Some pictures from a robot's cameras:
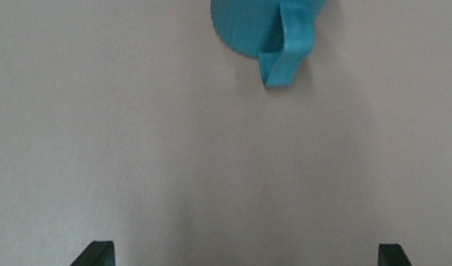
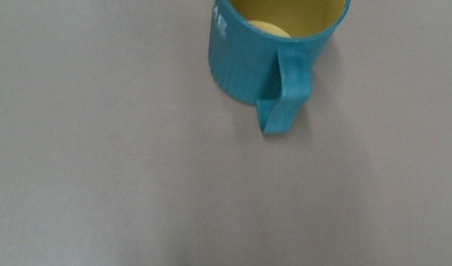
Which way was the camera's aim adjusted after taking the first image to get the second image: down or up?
Up
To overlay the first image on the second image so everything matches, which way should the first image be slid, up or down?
Down
